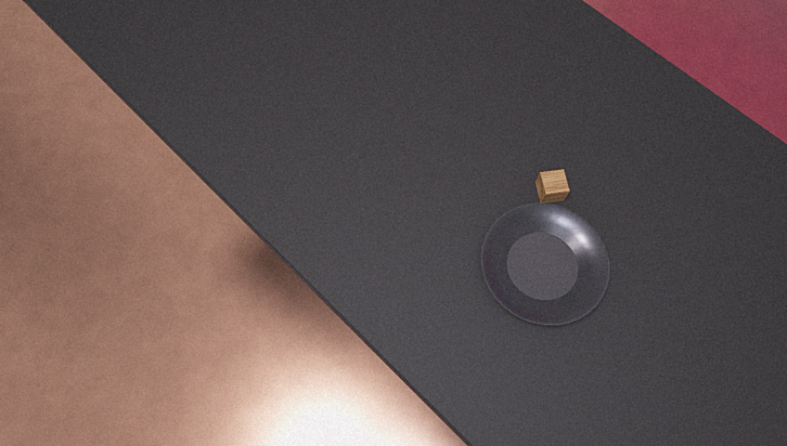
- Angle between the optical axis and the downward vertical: 22°
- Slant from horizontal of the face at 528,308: 25°
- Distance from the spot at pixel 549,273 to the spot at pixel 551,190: 11 cm
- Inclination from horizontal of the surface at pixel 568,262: 0°
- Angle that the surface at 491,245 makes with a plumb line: 65°
